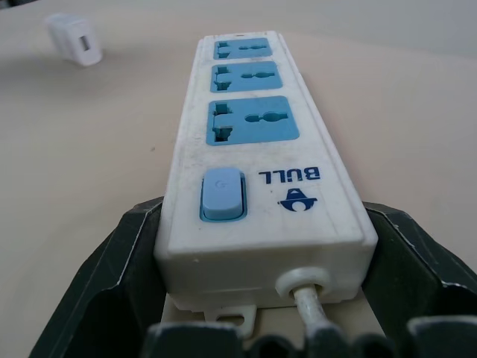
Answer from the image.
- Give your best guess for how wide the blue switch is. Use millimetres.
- The width of the blue switch is 11 millimetres.
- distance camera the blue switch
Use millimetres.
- The blue switch appears at a camera distance of 79 millimetres.
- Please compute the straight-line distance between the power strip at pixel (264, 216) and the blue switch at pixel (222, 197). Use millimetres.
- A string stretched from the power strip at pixel (264, 216) to the blue switch at pixel (222, 197) would measure 12 millimetres.
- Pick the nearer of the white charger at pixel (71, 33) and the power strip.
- Of the white charger at pixel (71, 33) and the power strip, the lower depth value goes to the power strip.
